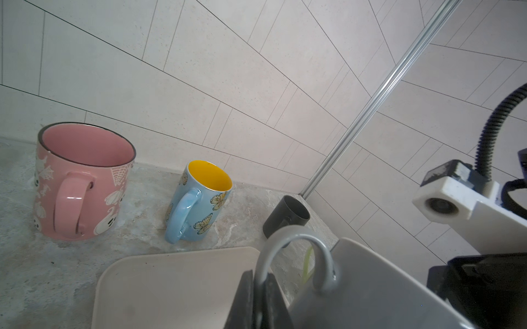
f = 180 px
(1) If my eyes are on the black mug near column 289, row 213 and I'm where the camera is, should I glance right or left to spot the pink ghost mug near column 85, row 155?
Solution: left
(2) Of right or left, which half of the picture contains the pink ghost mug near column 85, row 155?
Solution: left
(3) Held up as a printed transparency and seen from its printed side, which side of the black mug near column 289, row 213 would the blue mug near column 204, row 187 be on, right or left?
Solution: left
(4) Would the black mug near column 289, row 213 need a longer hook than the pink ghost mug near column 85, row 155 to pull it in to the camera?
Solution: yes
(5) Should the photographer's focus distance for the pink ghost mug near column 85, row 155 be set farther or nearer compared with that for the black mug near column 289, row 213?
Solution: nearer
